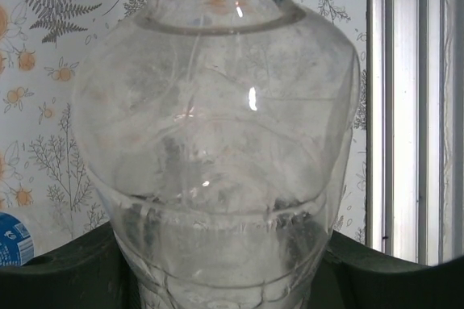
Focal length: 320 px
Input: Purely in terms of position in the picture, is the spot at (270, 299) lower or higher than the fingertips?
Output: Lower
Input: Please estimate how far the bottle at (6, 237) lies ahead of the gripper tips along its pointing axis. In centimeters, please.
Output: 1.9 cm
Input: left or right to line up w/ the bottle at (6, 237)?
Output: Left
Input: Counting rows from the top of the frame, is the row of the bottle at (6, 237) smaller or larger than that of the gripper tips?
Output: Larger
